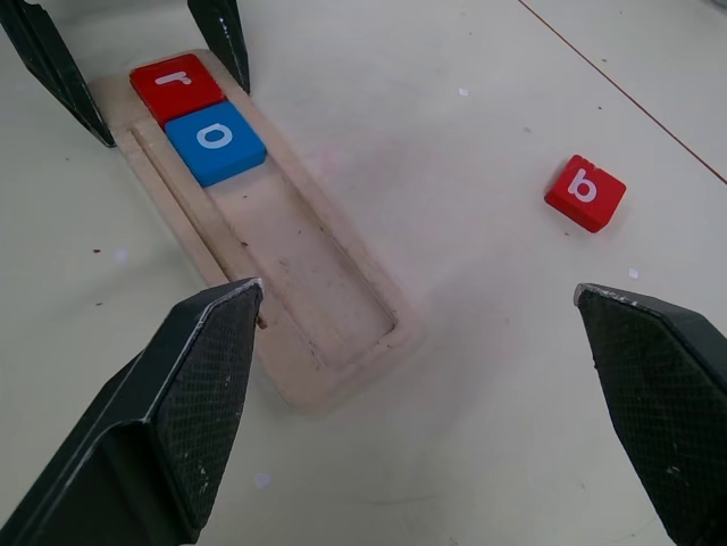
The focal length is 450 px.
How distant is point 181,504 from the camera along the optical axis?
0.063m

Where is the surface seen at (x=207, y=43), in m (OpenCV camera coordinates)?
(-0.073, -0.112, 0.216)

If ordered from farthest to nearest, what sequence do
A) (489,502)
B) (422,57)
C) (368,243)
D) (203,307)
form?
(422,57) → (368,243) → (489,502) → (203,307)

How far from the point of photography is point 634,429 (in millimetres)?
79

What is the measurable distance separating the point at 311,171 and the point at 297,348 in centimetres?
8.3

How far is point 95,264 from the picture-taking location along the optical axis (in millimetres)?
167

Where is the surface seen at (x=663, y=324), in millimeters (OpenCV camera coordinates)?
(50, 8, 72)

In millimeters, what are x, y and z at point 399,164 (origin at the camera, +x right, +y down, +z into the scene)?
(20, -52, 215)

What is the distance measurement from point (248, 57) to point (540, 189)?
0.531ft

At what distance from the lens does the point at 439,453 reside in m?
0.157

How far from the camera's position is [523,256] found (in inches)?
7.98

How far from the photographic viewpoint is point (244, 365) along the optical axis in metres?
0.091

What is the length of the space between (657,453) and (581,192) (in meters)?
0.169

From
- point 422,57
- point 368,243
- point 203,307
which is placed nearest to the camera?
point 203,307

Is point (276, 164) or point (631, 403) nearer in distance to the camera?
point (631, 403)

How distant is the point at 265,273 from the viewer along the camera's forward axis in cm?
17.5

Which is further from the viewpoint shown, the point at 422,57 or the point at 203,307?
the point at 422,57

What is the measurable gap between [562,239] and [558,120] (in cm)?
8.2

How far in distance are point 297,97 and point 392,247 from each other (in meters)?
0.093

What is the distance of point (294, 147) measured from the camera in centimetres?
20.7

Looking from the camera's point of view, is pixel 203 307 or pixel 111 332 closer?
pixel 203 307

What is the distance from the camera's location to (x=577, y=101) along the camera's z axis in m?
0.261

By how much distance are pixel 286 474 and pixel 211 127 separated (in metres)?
0.144
